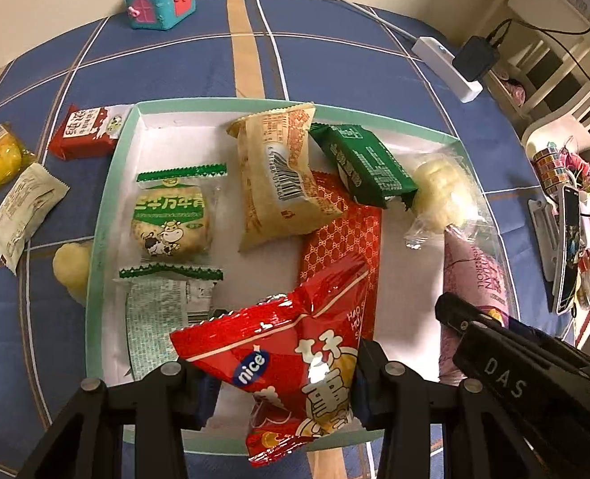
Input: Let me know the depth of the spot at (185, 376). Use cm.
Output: about 7.3 cm
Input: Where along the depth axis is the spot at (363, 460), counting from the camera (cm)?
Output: about 14.7 cm
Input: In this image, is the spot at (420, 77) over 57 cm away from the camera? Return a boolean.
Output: false
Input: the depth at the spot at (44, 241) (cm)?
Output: about 14.9 cm
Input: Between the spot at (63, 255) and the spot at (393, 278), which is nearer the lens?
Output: the spot at (63, 255)
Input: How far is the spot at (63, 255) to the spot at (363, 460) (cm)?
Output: about 24.4 cm
